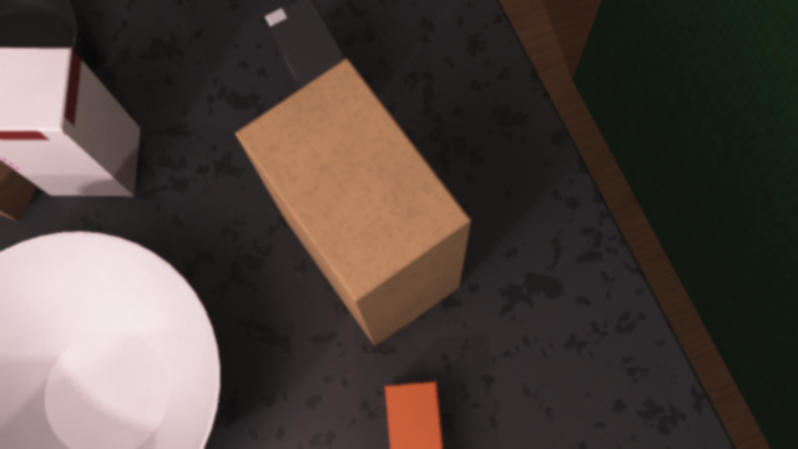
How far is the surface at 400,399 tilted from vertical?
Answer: approx. 90°
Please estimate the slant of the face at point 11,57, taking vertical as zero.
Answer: approx. 90°
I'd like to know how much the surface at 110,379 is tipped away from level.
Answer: approx. 0°
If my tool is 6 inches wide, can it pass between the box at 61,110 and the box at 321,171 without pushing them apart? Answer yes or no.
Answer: no
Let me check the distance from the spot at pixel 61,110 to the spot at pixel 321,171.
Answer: approx. 5 inches
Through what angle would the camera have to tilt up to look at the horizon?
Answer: approx. 76°
